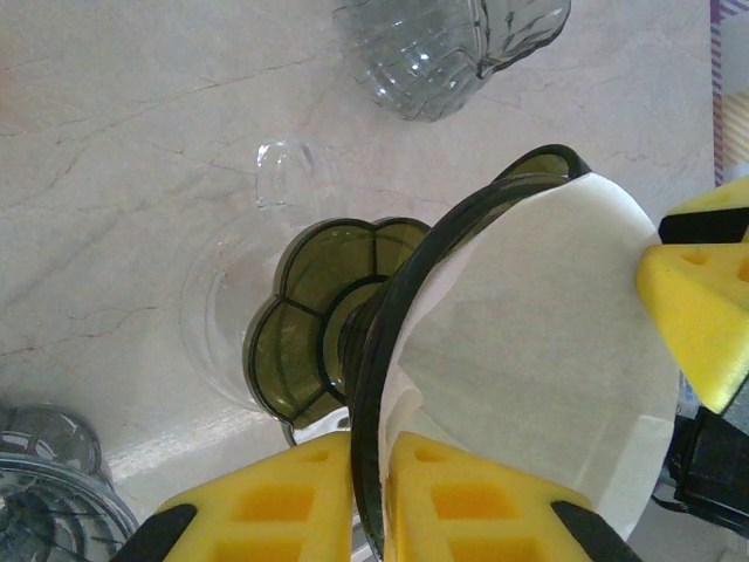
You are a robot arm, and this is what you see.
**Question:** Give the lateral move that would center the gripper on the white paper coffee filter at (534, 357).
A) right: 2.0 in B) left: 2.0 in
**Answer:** A

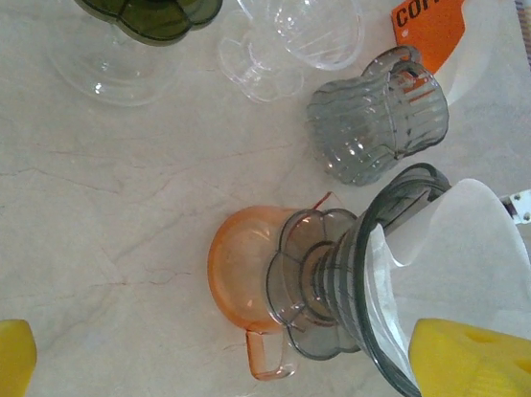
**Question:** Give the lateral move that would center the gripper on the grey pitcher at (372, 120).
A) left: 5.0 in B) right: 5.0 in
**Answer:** B

